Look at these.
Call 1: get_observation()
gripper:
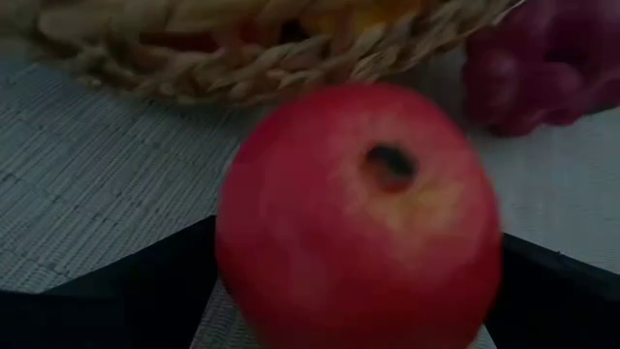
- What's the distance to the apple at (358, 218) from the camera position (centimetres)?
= 6.3
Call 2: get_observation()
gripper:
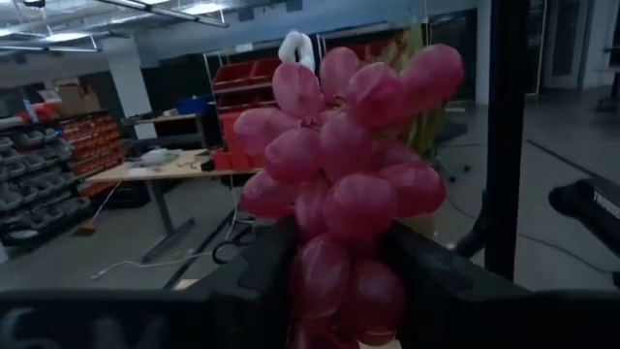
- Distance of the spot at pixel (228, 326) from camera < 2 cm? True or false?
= false
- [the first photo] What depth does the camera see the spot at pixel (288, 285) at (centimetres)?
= 6.6
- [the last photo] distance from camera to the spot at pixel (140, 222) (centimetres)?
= 391.6
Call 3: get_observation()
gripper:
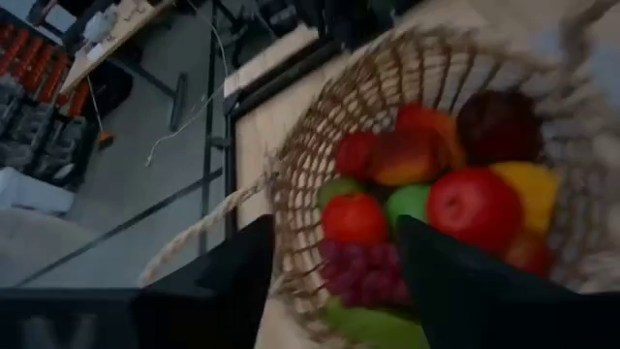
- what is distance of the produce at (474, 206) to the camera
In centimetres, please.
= 26.8
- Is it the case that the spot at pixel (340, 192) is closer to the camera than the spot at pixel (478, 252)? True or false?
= false
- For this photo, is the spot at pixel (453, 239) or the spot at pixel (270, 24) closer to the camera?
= spot at pixel (453, 239)
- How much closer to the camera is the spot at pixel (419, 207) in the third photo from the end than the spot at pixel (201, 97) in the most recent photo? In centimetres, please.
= 303.8
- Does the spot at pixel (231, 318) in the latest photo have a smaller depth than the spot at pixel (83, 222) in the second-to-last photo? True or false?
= true
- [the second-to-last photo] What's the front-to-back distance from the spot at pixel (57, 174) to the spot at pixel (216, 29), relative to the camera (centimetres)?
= 142.0
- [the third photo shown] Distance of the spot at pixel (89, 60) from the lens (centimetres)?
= 253.0
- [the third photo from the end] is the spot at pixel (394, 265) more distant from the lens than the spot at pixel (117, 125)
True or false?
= false
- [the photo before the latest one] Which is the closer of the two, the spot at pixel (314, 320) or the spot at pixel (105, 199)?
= spot at pixel (314, 320)
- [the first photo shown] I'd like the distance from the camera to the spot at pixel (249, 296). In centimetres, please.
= 7.1
